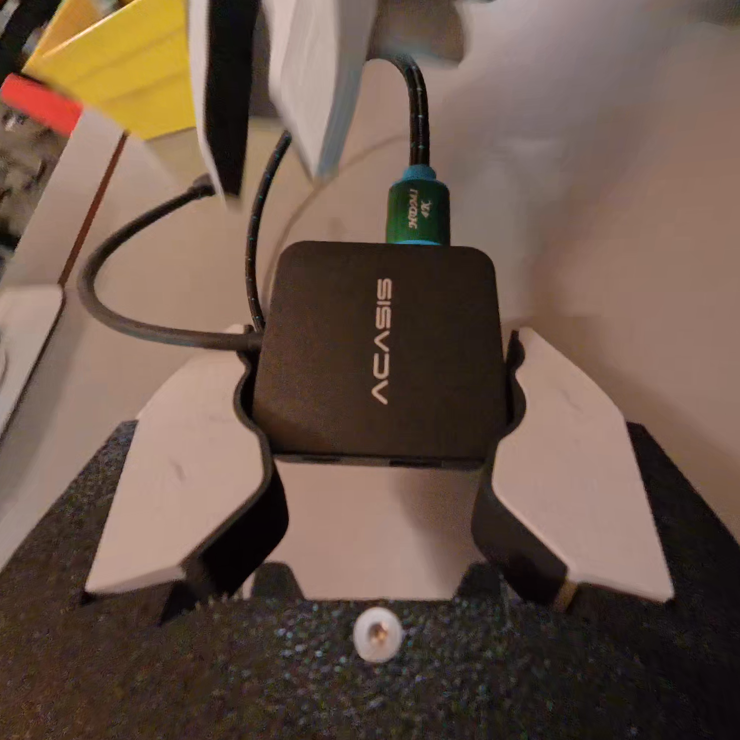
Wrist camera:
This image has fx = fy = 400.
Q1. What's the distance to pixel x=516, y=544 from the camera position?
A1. Pixel x=516, y=544 sits 68 mm from the camera.

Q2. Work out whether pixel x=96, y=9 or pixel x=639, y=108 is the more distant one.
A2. Of the two, pixel x=96, y=9 and pixel x=639, y=108, the farther is pixel x=96, y=9.

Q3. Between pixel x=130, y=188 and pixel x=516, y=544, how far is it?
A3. The Euclidean distance from pixel x=516, y=544 to pixel x=130, y=188 measures 510 mm.

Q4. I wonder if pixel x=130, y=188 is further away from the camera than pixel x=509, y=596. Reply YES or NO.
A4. YES.

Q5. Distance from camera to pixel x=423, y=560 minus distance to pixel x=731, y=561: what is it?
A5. The distance from the camera to pixel x=423, y=560 exceeds that to pixel x=731, y=561 by 111 mm.

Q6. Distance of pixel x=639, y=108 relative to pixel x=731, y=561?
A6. Pixel x=731, y=561 and pixel x=639, y=108 sit about 213 mm from each other.

